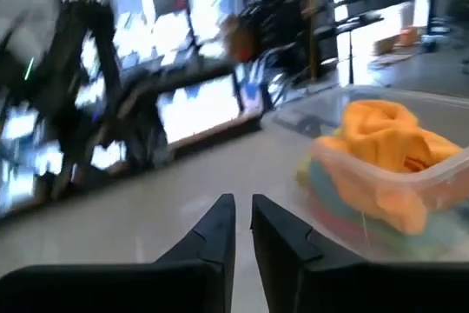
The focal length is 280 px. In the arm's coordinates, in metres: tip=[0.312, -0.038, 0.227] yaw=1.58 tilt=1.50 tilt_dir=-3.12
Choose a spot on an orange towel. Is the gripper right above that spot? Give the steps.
Orange towel: at (382, 137)
Where the gripper would land: below the picture
Offset right in the picture ≈ 0.156 m
Offset up in the picture ≈ 0.204 m
Picture right, in the arm's axes = (cos(yaw), sin(yaw)) = (cos(1.58), sin(1.58)) = (-0.009, 1.000)
Picture up, in the arm's axes = (-sin(yaw), cos(yaw)) = (-1.000, -0.009)
Move = offset right * picture right + offset up * picture up = 0.156 * (-0.009, 1.000) + 0.204 * (-1.000, -0.009) = (-0.205, 0.154) m
New position = tip + move = (0.312, -0.038) + (-0.205, 0.154) = (0.107, 0.116) m
Distance to move = sqrt((-0.205)^2 + 0.154^2) = 0.256 m
Lined up (within 0.02 m)? 0.256 >= 0.02, so no
